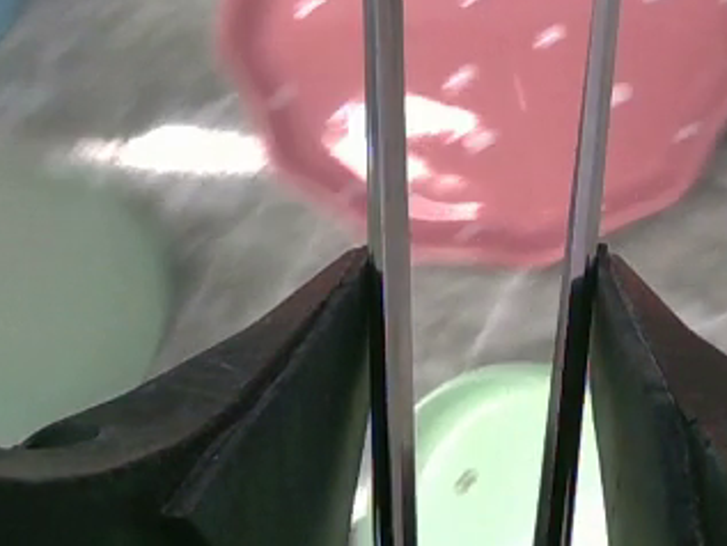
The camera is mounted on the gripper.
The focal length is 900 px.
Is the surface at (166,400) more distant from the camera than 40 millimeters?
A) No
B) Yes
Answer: B
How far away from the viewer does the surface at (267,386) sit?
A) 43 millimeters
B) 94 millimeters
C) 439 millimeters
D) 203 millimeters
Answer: B
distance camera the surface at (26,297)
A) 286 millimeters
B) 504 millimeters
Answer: A
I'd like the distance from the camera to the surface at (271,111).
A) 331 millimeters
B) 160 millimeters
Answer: A
